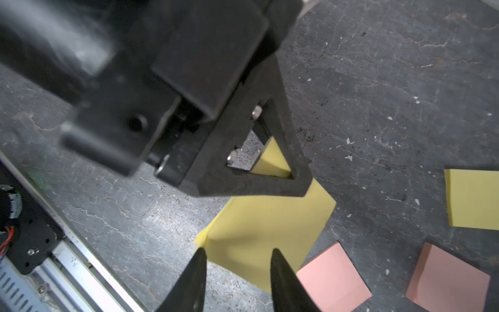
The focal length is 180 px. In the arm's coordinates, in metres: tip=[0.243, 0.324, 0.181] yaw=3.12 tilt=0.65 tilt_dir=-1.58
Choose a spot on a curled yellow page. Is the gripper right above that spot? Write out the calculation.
Curled yellow page: at (257, 224)
Where the gripper would land: (241, 252)
Error right in the picture ≈ 0.010 m
Error up in the picture ≈ 0.014 m
Picture right, in the arm's axes = (cos(yaw), sin(yaw)) = (cos(3.12), sin(3.12)) = (-1.000, 0.022)
Picture up, in the arm's axes = (-sin(yaw), cos(yaw)) = (-0.022, -1.000)
Move = error right × picture right + error up × picture up = 0.010 × (-1.000, 0.022) + 0.014 × (-0.022, -1.000) = (-0.010, -0.014) m
Goal = tip + move = (0.243, 0.324) + (-0.010, -0.014) = (0.233, 0.310) m
Length of the move = √((-0.010)² + (-0.014)²) = 0.017 m
Lined up (within 0.02 m)? 0.017 < 0.02, so yes
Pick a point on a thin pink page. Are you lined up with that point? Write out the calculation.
Thin pink page: at (331, 281)
Where the gripper would land: (241, 252)
Error right in the picture ≈ 0.127 m
Error up in the picture ≈ -0.083 m
Picture right, in the arm's axes = (cos(yaw), sin(yaw)) = (cos(3.12), sin(3.12)) = (-1.000, 0.022)
Picture up, in the arm's axes = (-sin(yaw), cos(yaw)) = (-0.022, -1.000)
Move = error right × picture right + error up × picture up = 0.127 × (-1.000, 0.022) + (-0.083) × (-0.022, -1.000) = (-0.125, 0.086) m
Goal = tip + move = (0.243, 0.324) + (-0.125, 0.086) = (0.118, 0.410) m
Length of the move = √((-0.125)² + 0.086²) = 0.152 m
Lined up (within 0.02 m)? 0.152 ≥ 0.02, so no
